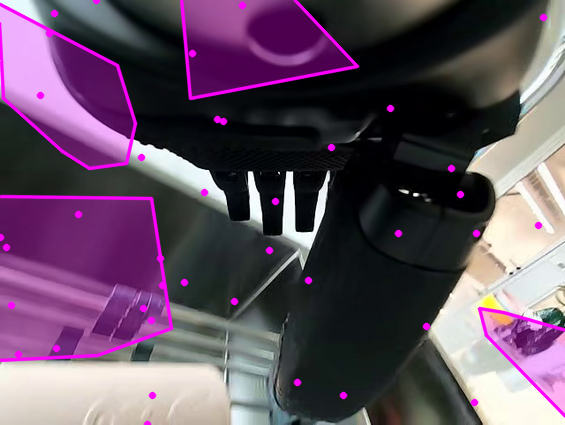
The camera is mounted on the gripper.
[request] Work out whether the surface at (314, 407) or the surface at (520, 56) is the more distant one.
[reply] the surface at (314, 407)
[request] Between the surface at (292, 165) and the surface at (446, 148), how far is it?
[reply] 0.039 m
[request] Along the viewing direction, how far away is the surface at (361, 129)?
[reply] 0.064 m
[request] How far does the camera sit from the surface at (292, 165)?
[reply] 0.078 m
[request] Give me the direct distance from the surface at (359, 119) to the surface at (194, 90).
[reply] 0.036 m
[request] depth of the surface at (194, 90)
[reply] 0.054 m
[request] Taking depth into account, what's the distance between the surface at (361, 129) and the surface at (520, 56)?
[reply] 0.031 m
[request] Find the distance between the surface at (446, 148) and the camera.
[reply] 0.061 m
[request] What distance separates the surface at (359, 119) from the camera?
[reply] 0.062 m
